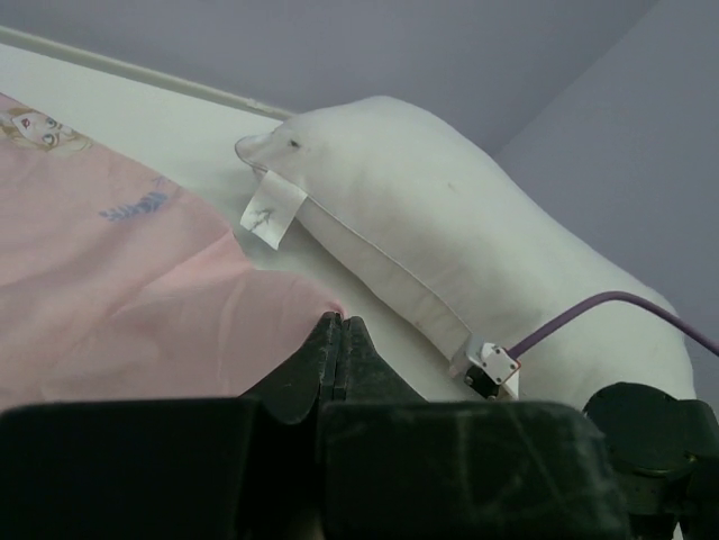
Operator: Find the distance between pixel 37,299 and the camera. I need it in inches. A rough figure will do. Format: JSON
Robot: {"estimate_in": 13}
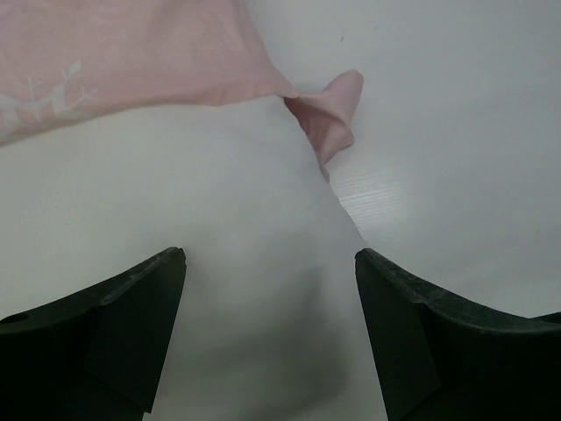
Operator: Find the distance between pixel 336,41 and the camera. I need it in inches. A rough figure will do. Format: JSON
Robot: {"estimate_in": 15}
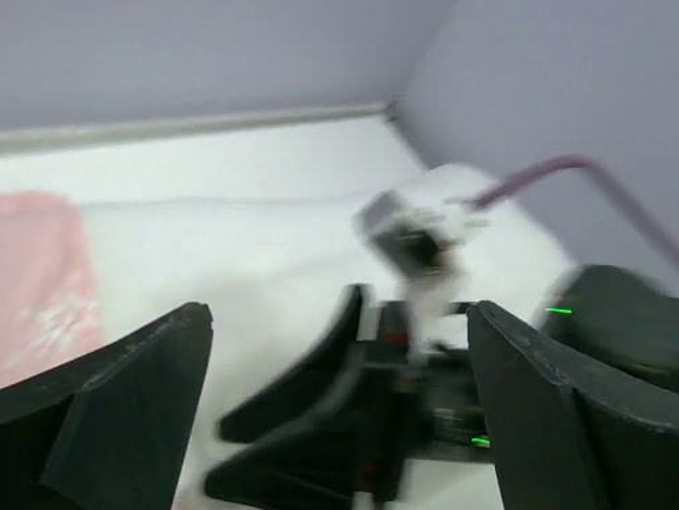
Operator: Find the distance between pixel 14,407 and the camera. I need it in inches. A rough figure will do. Format: JSON
Robot: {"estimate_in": 3}
